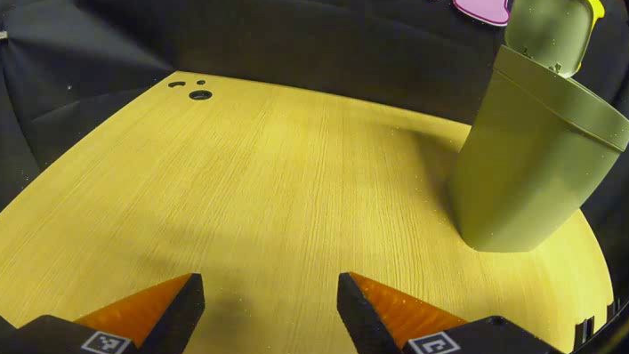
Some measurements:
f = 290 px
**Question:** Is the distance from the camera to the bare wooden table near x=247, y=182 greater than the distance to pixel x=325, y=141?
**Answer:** No.

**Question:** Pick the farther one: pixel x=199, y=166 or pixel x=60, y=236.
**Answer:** Pixel x=199, y=166.

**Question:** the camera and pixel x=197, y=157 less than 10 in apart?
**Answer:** No.

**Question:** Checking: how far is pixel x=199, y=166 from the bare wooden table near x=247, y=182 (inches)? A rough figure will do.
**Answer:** 3 in.

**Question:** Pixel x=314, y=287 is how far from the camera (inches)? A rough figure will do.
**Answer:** 12 in.

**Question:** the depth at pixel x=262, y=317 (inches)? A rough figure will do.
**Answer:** 10 in.

